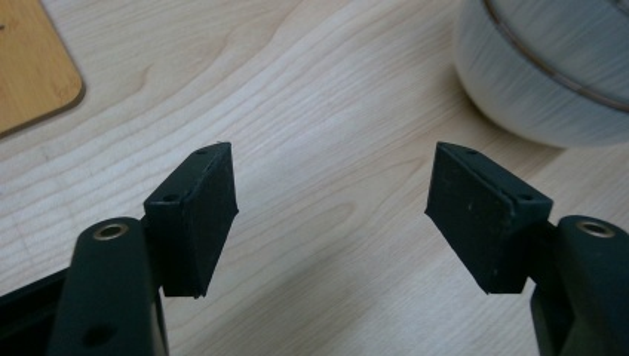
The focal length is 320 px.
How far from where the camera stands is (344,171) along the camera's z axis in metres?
0.170

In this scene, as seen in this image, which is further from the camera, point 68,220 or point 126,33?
point 126,33

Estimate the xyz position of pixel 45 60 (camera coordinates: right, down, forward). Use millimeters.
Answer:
(-149, -65, 177)

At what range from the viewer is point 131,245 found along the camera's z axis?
6.7 cm

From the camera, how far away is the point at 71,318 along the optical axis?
5.1 cm

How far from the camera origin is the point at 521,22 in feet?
0.400

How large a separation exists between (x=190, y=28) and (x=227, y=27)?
0.074ft

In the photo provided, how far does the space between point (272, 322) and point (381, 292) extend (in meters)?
0.051

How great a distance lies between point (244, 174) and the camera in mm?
164

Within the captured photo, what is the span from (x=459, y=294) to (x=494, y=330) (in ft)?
0.069

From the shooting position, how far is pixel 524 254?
0.077 meters

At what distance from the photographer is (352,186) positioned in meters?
0.167

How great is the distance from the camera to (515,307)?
0.150 metres

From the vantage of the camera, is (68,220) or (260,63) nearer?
(68,220)

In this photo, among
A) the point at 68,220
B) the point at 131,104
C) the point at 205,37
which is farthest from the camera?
the point at 205,37

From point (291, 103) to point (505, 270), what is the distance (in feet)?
0.449

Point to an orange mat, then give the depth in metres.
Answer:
(28, 63), 0.175 metres

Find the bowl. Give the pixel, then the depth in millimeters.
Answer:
(548, 67), 121 millimeters

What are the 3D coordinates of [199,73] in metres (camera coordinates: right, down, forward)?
(-0.066, -0.060, 0.185)
